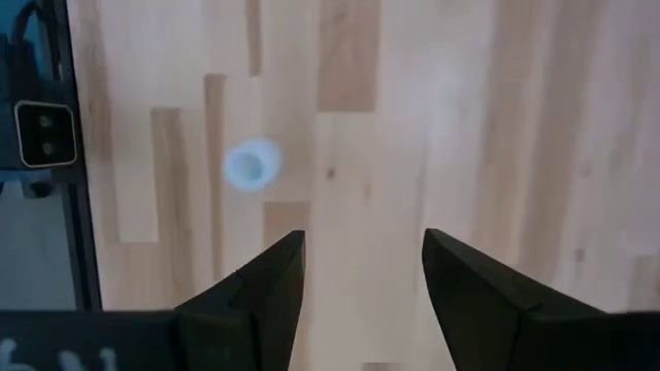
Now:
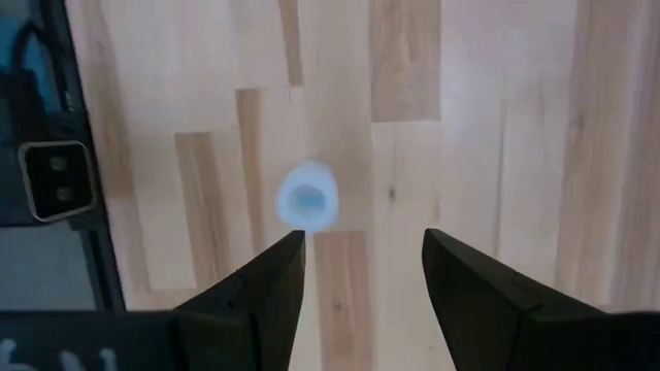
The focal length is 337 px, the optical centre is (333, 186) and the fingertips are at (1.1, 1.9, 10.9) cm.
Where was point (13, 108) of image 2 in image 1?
[11, 70]
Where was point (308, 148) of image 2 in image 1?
[262, 128]
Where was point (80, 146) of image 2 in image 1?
[67, 110]
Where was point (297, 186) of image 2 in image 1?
[242, 153]
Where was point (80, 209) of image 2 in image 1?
[63, 163]
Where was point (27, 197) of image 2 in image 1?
[19, 146]
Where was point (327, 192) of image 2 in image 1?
[267, 161]
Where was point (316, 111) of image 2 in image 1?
[271, 98]
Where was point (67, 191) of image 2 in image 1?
[52, 146]
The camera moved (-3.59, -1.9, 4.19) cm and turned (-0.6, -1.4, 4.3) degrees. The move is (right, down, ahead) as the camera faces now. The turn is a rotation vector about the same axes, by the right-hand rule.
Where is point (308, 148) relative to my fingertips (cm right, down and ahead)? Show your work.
In image 1: (262, 128)
Lens distortion: small
Corrected for the turn = (262, 128) rotated by (0.6, 1.4, -4.3) degrees = (266, 130)
Shift in x = 266 − 308 = -42 px
Pixels from centre = 266 − 333 = -67 px
Depth = (focal length × move right − pixels from centre × move ahead) ÷ shift = (337 × (-3.59) − (-67) × 4.19) ÷ (-42) = (-1209.83 − (-280.73)) ÷ (-42) = -929.1 ÷ (-42) = 22.1 cm
Right of the camera = (x − centre x) × depth ÷ focal length = (308 − 333) × 22.1 ÷ 337 = -1.6 cm
Down from the camera = (y − centre y) × depth ÷ focal length = (148 − 186) × 22.1 ÷ 337 = -2.5 cm
From the fingertips = (right, down, depth) − fingertips = (-1.6, -2.5, 22.1) − (1.1, 1.9, 10.9) = (-2.7, -4.4, 11.2) cm
Would closing now pinch that exact spot? no
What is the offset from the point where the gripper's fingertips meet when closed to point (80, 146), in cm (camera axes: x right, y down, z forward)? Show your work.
In image 1: (67, 110)
Lens distortion: small
Corrected for the turn = (67, 110) rotated by (0.6, 1.4, -4.3) degrees = (75, 127)
Shift in y = 127 − 146 = -19 px
Pixels from centre = 127 − 186 = -59 px
Depth = (focal length × move down − pixels from centre × move ahead) ÷ shift = (337 × (-1.9) − (-59) × 4.19) ÷ (-19) = (-640.3 − (-247.21)) ÷ (-19) = -393.09 ÷ (-19) = 20.7 cm
Right of the camera ≈ -15.7 cm
Down from the camera ≈ -2.5 cm
From the fingertips = (right, down, depth) − fingertips = (-15.7, -2.5, 20.7) − (1.1, 1.9, 10.9) = (-16.8, -4.4, 9.8) cm
Would closing now pinch that exact spot? no
